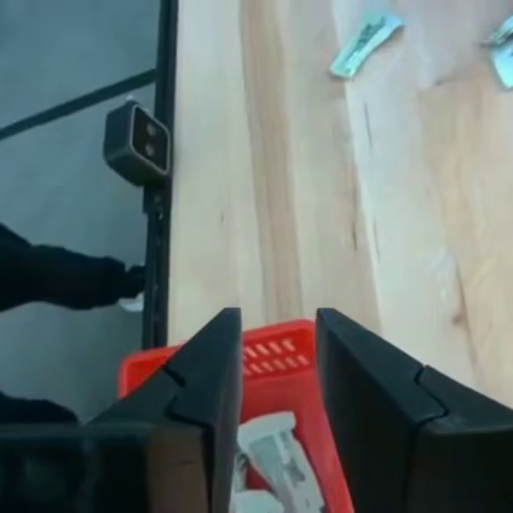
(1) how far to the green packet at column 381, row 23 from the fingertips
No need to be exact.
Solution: Roughly 30 cm.
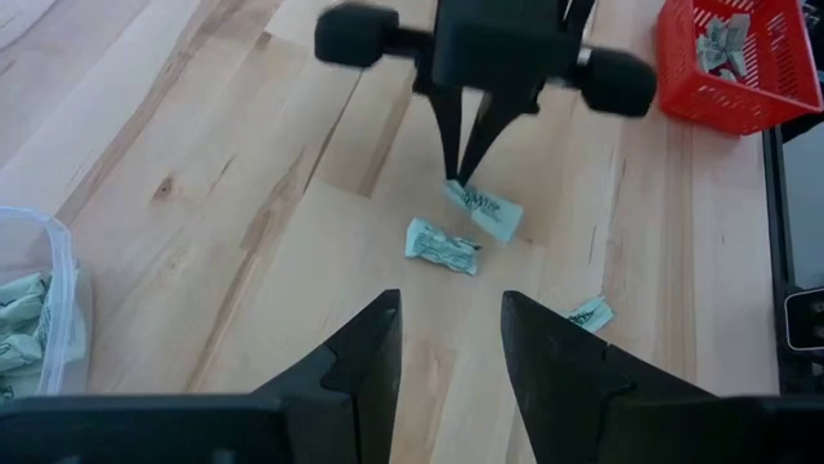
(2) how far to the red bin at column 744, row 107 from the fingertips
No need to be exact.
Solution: Roughly 38 cm.
